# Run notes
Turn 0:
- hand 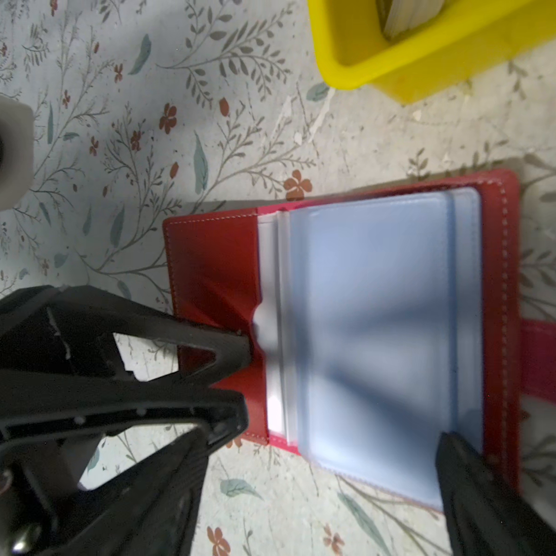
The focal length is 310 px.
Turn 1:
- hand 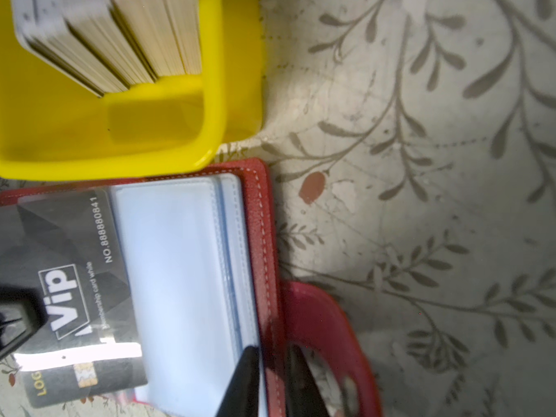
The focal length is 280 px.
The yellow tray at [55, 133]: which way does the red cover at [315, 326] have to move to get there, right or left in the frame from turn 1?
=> left
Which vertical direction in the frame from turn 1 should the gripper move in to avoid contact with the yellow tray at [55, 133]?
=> down
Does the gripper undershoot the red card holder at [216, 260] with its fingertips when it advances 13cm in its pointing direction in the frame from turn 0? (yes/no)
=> no
